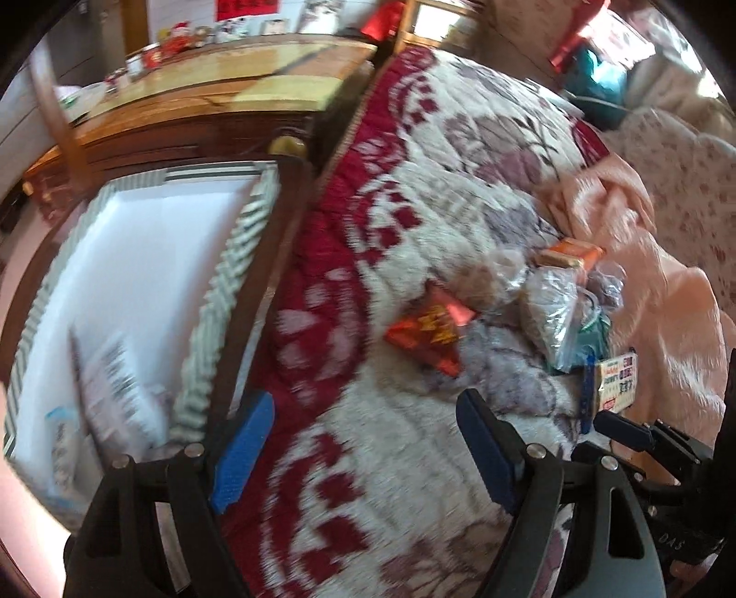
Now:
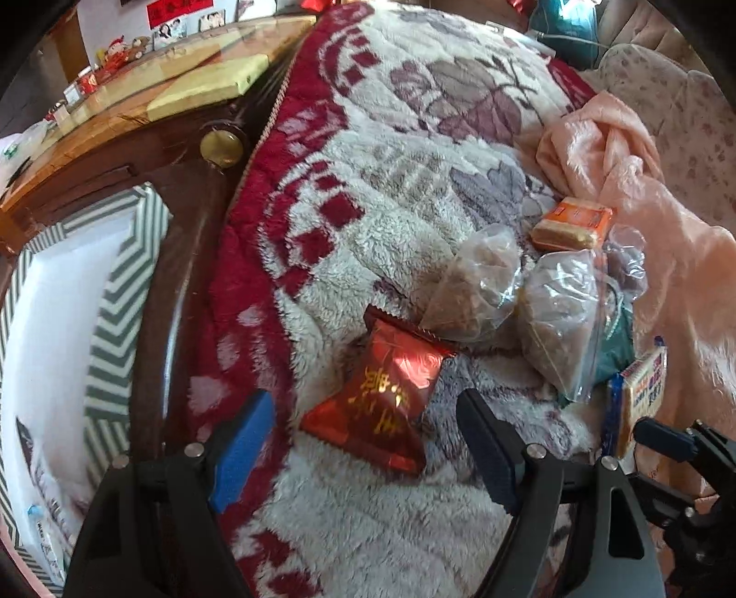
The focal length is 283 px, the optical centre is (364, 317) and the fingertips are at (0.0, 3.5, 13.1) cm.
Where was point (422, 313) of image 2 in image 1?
[457, 292]
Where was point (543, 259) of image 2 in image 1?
[540, 269]
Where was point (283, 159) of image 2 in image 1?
[360, 173]
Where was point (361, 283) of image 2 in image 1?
[419, 266]
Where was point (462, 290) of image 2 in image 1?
[485, 277]
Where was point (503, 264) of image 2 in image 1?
[513, 265]
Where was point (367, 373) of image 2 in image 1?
[431, 308]
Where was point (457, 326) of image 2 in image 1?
[481, 299]
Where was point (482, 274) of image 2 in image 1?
[498, 269]
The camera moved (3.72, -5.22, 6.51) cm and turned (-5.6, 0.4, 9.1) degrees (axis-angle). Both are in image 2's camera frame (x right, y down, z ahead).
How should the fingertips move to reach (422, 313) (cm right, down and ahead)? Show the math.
Same point in image 1: (457, 292)
Lens distortion: small
Without the rotation = (457, 292) rotated by (5.6, -0.4, -9.1) degrees = (449, 249)
Disparity in y = 249 − 313 = -64 px
Pixels from centre = 249 − 317 = -68 px
Depth = (focal length × move down − pixels from centre × move ahead) ÷ disparity = (283 × (-5.22) − (-68) × 6.51) ÷ (-64) = (-1477.26 − (-442.68)) ÷ (-64) = -1034.58 ÷ (-64) = 16.2 cm
Right of the camera = (x − centre x) × depth ÷ focal length = (422 − 364) × 16.2 ÷ 283 = 3.3 cm
Down from the camera = (y − centre y) × depth ÷ focal length = (313 − 317) × 16.2 ÷ 283 = -0.2 cm
From the fingertips = (right, down, depth) − fingertips = (3.3, -0.2, 16.2) − (0.0, 3.5, 13.1) = (3.3, -3.7, 3.1) cm
Would closing now pinch that exact spot? no
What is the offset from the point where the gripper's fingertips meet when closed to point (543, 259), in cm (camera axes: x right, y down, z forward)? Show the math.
Same point in image 1: (540, 269)
Lens distortion: too large to triangulate
Depth by eye ≈ 13.8 cm
Right of the camera ≈ 10.4 cm
Down from the camera ≈ -3.4 cm
From the fingertips = (right, down, depth) − fingertips = (10.4, -3.4, 13.8) − (0.0, 3.5, 13.1) = (10.4, -6.9, 0.7) cm
Would closing now pinch that exact spot? no
